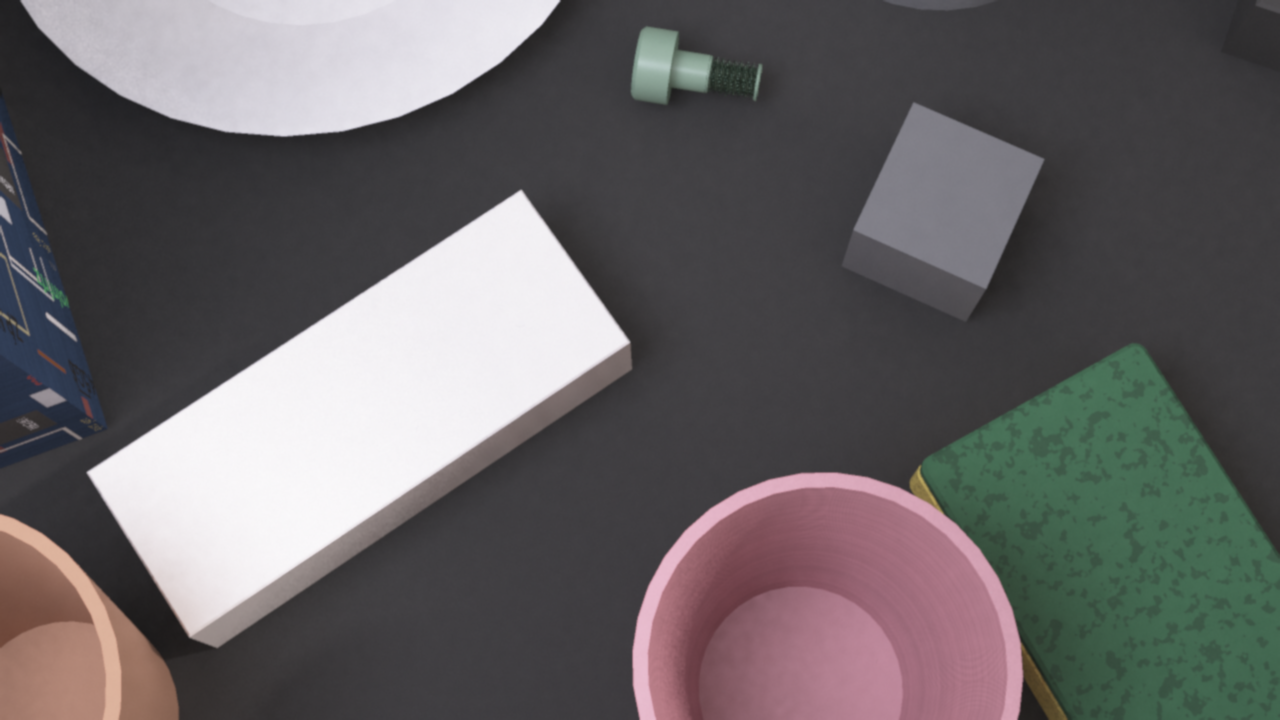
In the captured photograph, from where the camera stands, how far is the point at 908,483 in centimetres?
44.8

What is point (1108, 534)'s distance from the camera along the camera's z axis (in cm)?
41.9

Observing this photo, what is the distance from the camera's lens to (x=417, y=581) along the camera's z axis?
0.44 meters

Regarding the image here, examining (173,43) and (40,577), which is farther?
(173,43)

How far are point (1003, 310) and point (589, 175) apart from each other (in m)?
0.11

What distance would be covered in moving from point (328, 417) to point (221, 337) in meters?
0.05

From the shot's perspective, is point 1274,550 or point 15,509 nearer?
point 1274,550

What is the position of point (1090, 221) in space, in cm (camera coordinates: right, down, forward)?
(11.6, -3.6, 46.4)

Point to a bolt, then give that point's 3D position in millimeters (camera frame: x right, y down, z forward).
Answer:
(684, 70), at (11, -74, 461)

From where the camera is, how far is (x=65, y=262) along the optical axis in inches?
18.28

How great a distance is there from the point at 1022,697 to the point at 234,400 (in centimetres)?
20.2

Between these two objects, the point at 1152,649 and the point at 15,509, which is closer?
the point at 1152,649

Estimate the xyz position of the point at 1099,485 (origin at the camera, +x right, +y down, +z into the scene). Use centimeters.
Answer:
(10.8, 3.0, 42.2)

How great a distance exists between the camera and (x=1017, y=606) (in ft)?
1.36

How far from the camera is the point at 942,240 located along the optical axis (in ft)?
1.42

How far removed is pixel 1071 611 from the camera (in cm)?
41.5

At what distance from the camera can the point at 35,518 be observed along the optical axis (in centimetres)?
44.8

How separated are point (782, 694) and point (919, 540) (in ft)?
0.23
